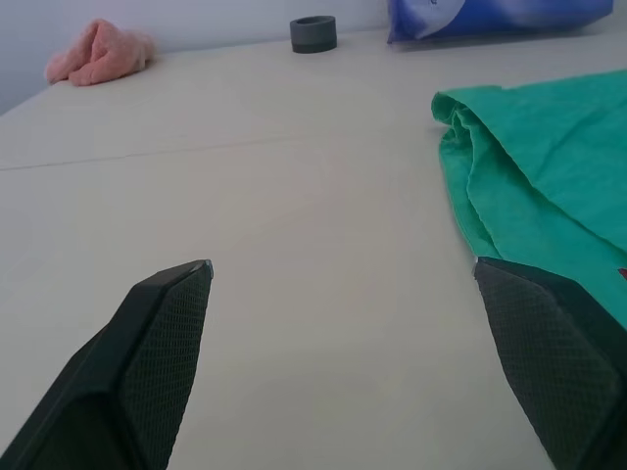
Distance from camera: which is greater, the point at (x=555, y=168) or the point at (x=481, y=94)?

The point at (x=481, y=94).

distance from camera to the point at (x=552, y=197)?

19.8cm.

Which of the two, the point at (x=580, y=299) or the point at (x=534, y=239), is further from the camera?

The point at (x=534, y=239).

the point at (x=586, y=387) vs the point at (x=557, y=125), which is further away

The point at (x=557, y=125).

